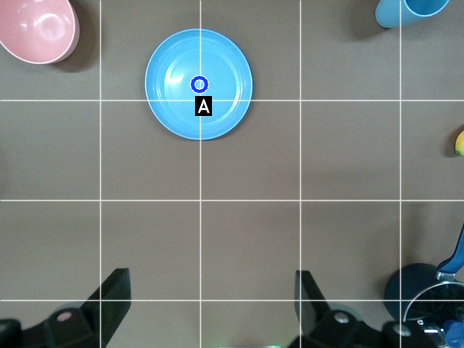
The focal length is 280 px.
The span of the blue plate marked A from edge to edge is 202mm.
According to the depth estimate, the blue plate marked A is 534mm from the camera.
